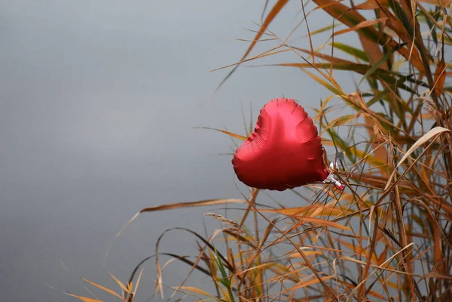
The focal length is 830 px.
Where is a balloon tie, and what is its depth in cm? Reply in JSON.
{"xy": [334, 178], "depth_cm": 236.4}
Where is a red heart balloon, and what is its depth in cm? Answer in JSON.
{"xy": [281, 149], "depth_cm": 228.9}
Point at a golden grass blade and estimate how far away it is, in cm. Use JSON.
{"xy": [190, 204], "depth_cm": 284.7}
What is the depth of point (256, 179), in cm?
233.1
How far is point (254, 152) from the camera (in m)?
2.32
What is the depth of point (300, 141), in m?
2.29
